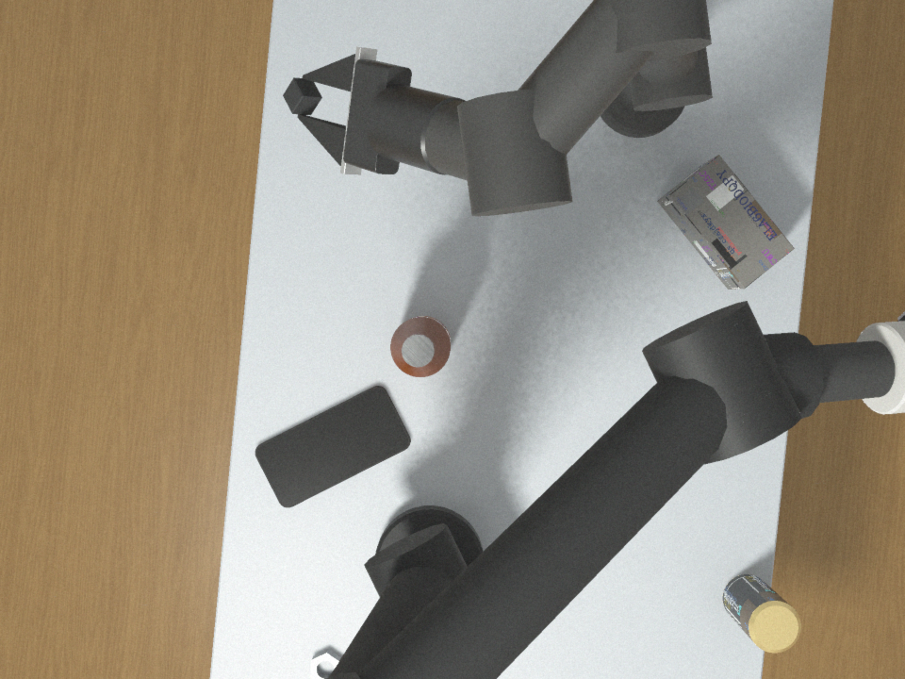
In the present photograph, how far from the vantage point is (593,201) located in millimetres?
1414

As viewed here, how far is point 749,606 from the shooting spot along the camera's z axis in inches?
51.75

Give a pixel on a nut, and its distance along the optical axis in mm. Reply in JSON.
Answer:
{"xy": [320, 658], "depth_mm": 1412}

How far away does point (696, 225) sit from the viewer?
133.2 cm

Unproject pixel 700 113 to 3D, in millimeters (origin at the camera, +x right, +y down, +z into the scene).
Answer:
(272, -248, 1411)

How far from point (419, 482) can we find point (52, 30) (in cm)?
112.7

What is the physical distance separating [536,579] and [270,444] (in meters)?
0.588

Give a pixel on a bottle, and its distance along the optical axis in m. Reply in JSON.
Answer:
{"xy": [420, 346], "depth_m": 1.188}

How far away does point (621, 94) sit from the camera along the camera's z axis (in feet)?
4.432

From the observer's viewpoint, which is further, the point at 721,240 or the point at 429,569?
the point at 721,240

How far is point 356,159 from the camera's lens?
3.534ft

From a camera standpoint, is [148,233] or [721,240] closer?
[721,240]

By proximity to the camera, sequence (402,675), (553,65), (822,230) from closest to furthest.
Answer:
(402,675), (553,65), (822,230)

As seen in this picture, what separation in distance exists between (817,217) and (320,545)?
109.4cm

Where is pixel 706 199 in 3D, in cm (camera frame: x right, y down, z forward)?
(26.3, -14.5, 133.2)

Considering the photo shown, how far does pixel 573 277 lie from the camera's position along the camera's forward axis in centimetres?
141.6

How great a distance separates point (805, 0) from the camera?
55.40 inches

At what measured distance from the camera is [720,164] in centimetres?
133.1

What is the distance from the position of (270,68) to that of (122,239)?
2.584 feet
